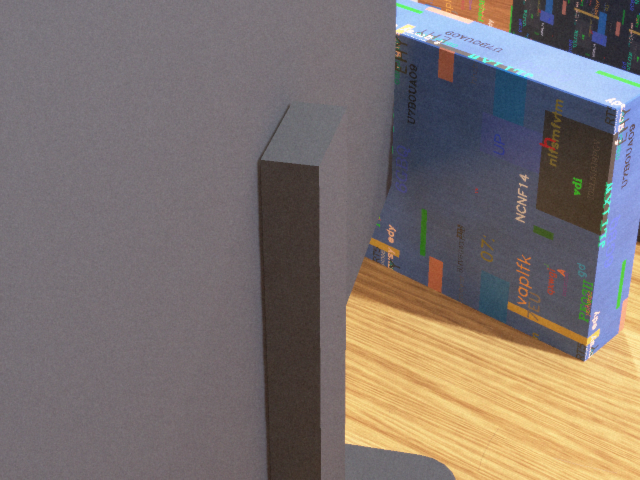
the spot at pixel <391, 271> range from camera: 98.5 centimetres
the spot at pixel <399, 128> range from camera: 92.0 centimetres
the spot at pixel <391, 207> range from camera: 95.9 centimetres
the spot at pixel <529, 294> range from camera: 90.1 centimetres
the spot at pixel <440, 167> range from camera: 90.9 centimetres
